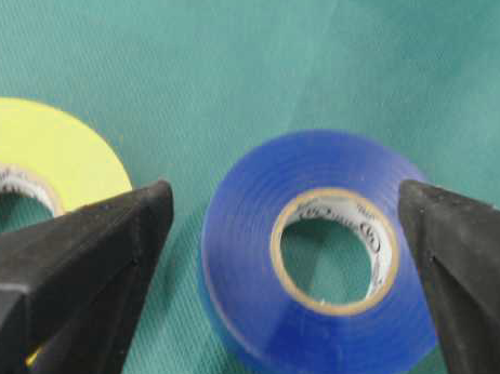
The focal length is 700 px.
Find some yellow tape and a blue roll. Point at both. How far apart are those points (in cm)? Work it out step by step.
Yellow tape: pixel (18, 146), depth ≈ 19.3 cm
Blue roll: pixel (307, 342), depth ≈ 18.6 cm
Gap in the image plane ≈ 9.5 cm
Depth gap = 19.3 - 18.6 = 0.7 cm
Total distance = √(gap in the image plane² + depth gap²) = √(9.5² + 0.7²) = 9.5 cm
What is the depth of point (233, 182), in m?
0.20
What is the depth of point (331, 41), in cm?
24.8
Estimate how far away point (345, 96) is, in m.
0.24
